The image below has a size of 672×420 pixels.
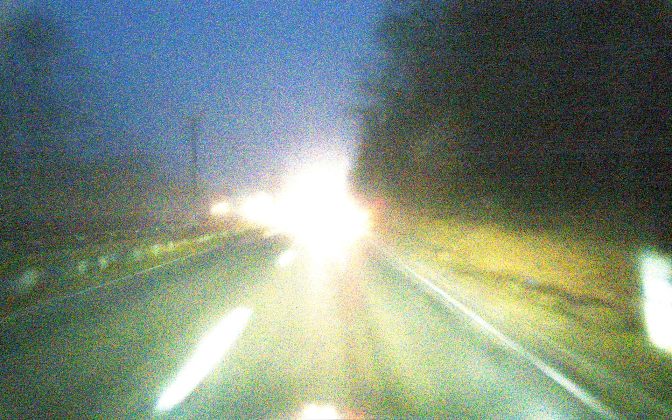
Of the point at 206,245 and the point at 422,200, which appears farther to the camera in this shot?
the point at 422,200

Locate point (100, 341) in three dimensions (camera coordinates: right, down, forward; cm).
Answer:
(-288, 154, 675)

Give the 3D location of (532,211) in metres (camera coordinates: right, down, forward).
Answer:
(6.86, 0.17, 20.28)

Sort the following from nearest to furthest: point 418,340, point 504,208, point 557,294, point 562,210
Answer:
point 418,340, point 557,294, point 562,210, point 504,208

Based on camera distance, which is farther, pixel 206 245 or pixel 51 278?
pixel 206 245

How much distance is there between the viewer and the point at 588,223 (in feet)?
48.7

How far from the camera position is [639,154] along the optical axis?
14.4 metres

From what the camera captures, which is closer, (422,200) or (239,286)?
(239,286)

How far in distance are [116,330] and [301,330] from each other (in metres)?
2.43

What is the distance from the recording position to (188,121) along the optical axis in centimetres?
3315

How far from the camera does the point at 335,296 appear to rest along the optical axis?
9.91m

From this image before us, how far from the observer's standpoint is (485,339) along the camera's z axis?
7027mm

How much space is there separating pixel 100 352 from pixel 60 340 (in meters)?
1.02

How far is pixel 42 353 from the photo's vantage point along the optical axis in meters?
6.29

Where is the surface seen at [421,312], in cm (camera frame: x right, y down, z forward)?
(118, 150, 837)

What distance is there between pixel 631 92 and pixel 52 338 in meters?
16.5

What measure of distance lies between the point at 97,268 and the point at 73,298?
5738mm

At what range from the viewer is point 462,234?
19431 millimetres

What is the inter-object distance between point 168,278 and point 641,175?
11736 millimetres

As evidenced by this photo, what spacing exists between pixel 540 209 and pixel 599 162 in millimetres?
4310

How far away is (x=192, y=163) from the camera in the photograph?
109 ft

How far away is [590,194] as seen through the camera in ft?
51.5

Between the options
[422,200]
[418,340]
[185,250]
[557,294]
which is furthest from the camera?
[422,200]
